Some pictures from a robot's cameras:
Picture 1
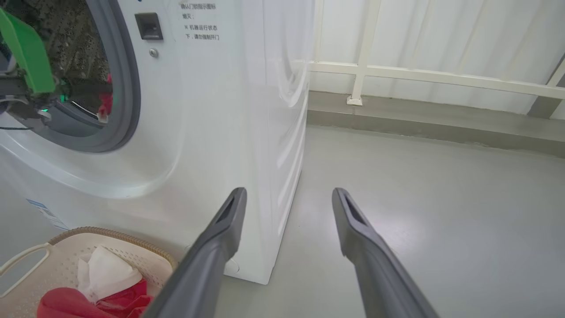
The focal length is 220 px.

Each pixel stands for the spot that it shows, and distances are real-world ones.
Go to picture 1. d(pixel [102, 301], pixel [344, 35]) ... 127.6 cm
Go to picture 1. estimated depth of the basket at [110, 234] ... 41.7 cm
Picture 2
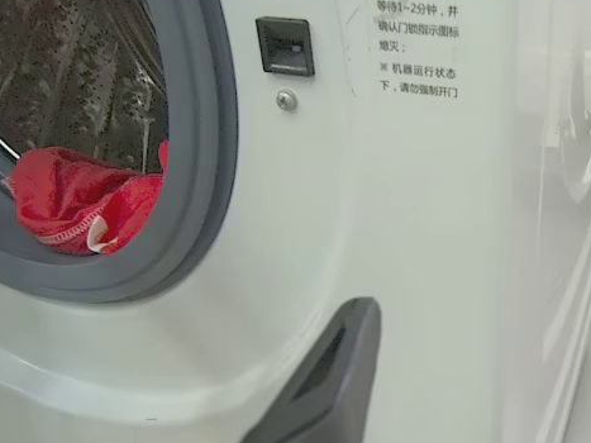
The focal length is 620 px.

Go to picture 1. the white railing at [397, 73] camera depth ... 99.4 cm
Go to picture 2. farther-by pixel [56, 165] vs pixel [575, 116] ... 18.5 cm
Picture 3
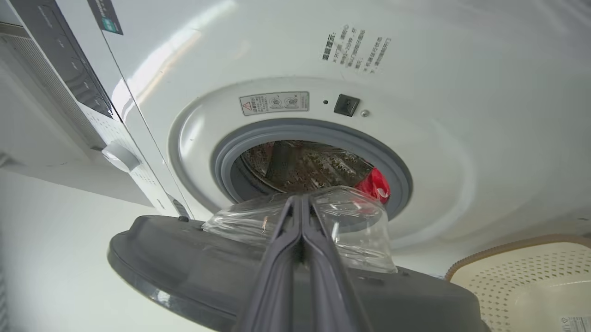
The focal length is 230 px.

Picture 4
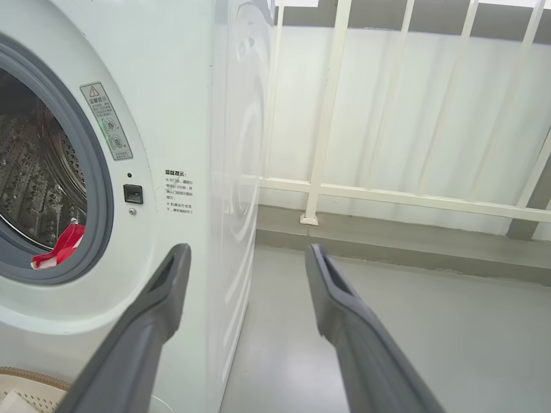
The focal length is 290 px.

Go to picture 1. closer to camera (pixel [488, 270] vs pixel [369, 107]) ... pixel [488, 270]
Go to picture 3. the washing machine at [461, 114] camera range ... 20.7 cm
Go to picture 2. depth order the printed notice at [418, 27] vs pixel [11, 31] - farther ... pixel [11, 31]
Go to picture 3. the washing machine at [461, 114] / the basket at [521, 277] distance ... 42.7 cm
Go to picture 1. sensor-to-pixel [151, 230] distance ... 41.2 cm
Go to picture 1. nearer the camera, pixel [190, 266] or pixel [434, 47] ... pixel [190, 266]
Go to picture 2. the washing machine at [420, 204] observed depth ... 24.4 cm
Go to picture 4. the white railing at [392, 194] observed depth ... 129.0 cm
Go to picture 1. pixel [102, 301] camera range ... 42.4 cm
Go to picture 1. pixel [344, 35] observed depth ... 100.3 cm
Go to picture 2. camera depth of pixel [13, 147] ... 55.2 cm
